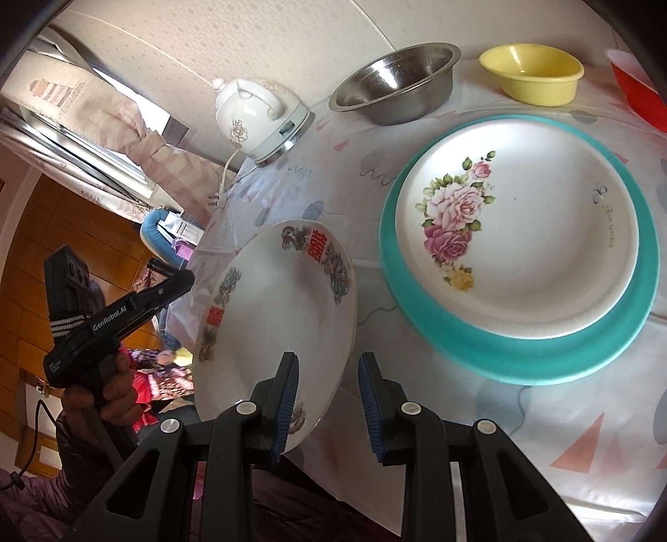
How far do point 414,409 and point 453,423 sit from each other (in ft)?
0.052

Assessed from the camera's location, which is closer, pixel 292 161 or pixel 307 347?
pixel 307 347

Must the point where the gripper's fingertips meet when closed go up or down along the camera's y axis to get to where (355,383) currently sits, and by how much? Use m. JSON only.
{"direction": "down", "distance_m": 0.022}

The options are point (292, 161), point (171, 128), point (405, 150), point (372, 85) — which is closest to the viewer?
point (405, 150)

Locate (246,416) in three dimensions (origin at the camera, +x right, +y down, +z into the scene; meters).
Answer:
(-0.026, 0.040, 0.072)

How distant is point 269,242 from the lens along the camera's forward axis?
234mm

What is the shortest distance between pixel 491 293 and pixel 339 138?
28.5cm

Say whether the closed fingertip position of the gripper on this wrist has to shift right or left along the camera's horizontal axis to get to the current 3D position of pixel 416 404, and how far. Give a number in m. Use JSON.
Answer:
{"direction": "right", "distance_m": 0.029}

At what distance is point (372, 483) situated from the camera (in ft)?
0.389

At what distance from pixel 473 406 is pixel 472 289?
0.062 meters

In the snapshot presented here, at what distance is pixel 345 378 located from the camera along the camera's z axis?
16.2cm

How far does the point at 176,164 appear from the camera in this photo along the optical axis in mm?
529

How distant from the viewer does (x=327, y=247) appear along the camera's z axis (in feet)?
0.580

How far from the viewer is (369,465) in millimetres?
126

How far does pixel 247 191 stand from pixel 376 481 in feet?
1.540

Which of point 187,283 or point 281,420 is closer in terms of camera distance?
point 281,420

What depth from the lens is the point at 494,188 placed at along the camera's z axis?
5.32 inches

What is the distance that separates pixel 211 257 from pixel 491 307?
426 mm

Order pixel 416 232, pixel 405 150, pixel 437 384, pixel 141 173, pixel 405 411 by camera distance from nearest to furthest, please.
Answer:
pixel 405 411 → pixel 437 384 → pixel 416 232 → pixel 405 150 → pixel 141 173

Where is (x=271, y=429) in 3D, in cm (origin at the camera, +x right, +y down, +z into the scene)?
(-1.8, 4.3, 7.1)

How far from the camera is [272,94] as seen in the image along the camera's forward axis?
0.292 metres

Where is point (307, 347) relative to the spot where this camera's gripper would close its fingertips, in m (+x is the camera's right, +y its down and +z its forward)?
(-0.017, 0.005, 0.055)

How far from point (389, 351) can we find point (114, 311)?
0.205 m

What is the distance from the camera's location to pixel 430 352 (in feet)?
0.442

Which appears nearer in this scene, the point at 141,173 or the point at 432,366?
the point at 432,366

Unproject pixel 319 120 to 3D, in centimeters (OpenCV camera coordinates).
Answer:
(-1.5, -30.1, 37.9)

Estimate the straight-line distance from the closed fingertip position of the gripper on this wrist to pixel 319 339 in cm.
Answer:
4.6
